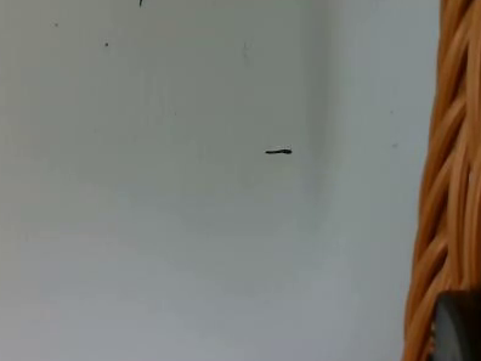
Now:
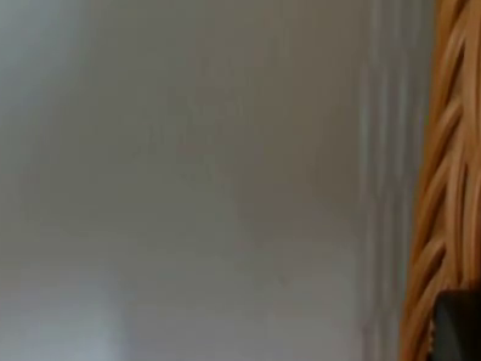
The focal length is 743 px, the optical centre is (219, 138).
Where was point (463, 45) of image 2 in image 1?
moved
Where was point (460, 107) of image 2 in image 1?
moved
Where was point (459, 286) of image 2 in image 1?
on the gripper
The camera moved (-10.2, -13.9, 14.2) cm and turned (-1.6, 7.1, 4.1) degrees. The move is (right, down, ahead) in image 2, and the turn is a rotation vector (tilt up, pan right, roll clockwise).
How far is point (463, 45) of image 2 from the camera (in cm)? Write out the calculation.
Match in image 1: it moved, so can't triangulate
Depth ≈ 11.5 cm
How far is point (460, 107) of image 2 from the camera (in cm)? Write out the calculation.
Match in image 1: it moved, so can't triangulate
Depth ≈ 11.6 cm
